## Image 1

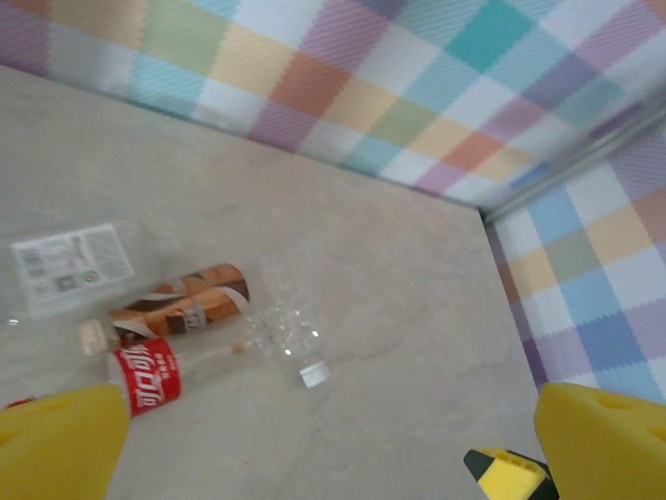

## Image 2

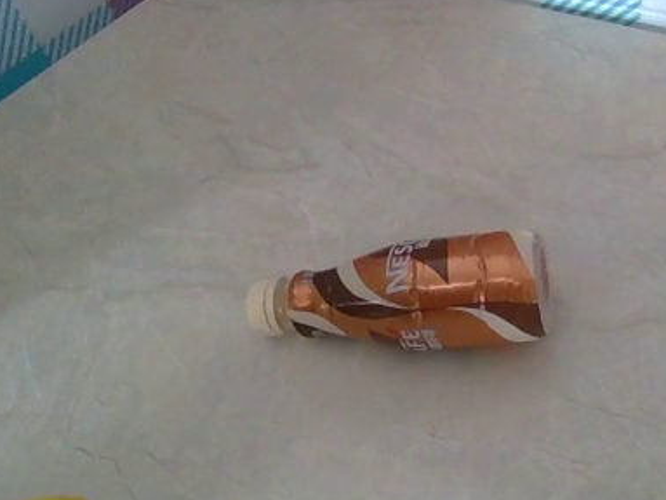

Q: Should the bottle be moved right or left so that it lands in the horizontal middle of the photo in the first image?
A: Right.
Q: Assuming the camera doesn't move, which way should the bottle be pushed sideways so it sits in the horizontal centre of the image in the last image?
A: Left.
